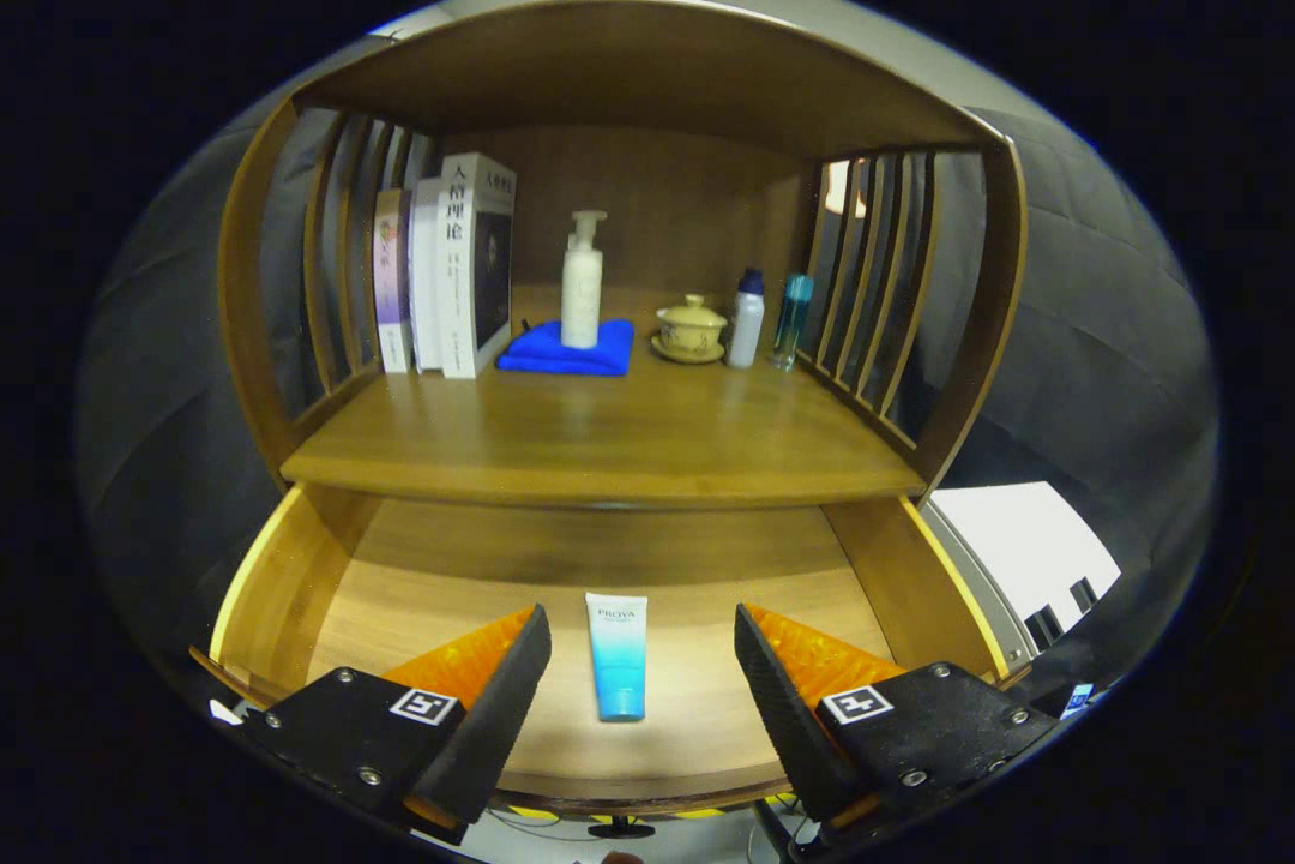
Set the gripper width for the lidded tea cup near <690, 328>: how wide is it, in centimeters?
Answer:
7.2 cm
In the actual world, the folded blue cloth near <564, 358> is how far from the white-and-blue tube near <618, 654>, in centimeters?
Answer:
32.0 cm
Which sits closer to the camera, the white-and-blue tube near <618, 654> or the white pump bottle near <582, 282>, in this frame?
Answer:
the white-and-blue tube
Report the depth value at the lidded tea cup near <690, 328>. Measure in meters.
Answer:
0.415 m
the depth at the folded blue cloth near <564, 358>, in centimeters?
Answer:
39.6 cm
